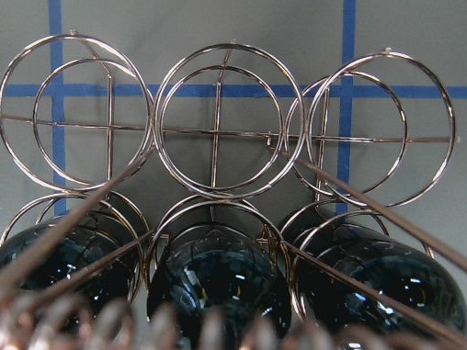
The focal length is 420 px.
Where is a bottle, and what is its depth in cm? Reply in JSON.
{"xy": [222, 270], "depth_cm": 19.1}
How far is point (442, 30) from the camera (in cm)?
34.0
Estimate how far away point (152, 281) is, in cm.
21.5
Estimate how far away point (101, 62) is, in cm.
33.8
